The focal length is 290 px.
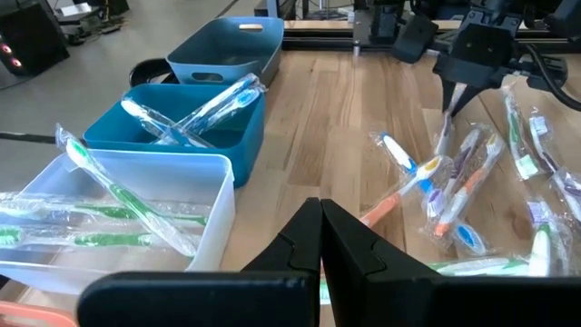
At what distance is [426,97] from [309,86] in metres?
0.188

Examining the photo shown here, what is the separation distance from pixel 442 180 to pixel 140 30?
4083 mm

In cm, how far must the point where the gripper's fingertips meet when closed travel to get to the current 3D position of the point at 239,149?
20.4

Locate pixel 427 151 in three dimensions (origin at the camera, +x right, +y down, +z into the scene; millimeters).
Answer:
(169, -18, 367)

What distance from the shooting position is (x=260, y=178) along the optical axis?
35.4 centimetres

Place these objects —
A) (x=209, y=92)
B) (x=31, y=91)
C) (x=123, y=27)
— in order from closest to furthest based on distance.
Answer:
(x=209, y=92) < (x=31, y=91) < (x=123, y=27)

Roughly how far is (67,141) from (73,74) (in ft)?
10.322

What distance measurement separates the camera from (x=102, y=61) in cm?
291.2

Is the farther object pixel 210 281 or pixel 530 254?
pixel 530 254

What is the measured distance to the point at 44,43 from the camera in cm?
281.4

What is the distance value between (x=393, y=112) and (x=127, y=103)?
14.26 inches

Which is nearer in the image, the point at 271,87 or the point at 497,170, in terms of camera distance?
the point at 497,170

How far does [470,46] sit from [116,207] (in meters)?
0.389

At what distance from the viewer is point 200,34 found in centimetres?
51.7

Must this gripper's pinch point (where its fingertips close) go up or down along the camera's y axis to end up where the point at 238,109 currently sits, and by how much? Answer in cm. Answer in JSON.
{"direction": "up", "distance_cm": 9.0}

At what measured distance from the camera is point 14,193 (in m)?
0.254

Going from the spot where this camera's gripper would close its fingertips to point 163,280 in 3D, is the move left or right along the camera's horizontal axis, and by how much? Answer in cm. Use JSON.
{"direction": "left", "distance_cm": 2.5}

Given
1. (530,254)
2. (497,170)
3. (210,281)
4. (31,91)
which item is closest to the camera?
(210,281)

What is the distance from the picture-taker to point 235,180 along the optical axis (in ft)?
1.075

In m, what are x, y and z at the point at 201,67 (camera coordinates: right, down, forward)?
(-0.129, -0.138, 0.413)

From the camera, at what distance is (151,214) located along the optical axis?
0.273 m

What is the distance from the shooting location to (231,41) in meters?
0.573

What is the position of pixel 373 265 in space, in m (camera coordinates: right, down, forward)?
(0.017, 0.021, 0.061)

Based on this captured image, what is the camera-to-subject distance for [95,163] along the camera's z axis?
290mm

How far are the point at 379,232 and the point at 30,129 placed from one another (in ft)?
8.730

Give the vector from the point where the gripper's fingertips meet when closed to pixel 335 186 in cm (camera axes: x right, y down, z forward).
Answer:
(3.9, 0.5, 22.6)

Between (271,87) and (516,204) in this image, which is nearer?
(516,204)
